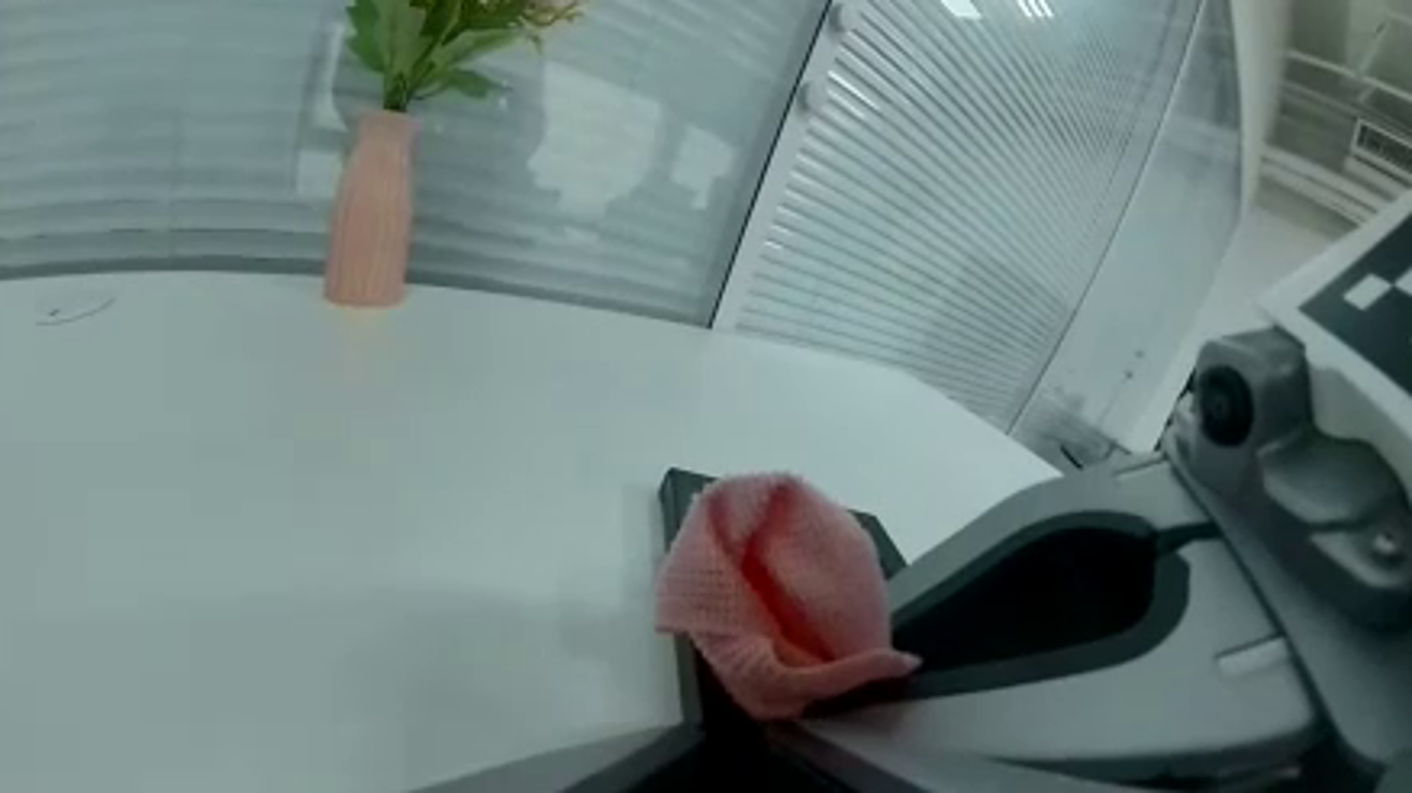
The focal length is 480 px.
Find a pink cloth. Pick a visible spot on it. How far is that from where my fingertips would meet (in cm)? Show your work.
Where the fingertips would meet: at (745, 693), depth: about 11.0 cm
Pink cloth: at (775, 581), depth: about 9.8 cm
Ahead = object depth - fingertip depth = 9.8 - 11.0 = -1.2 cm
Right of the fingertips: about 0.5 cm
Down from the fingertips: about -3.0 cm
Total distance = sqrt(ahead^2 + right^2 + down^2) = sqrt((-1.2)^2 + 0.5^2 + (-3.0)^2) = 3.3 cm
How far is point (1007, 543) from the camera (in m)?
0.114
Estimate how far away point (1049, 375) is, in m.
1.130
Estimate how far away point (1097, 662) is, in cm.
7.6
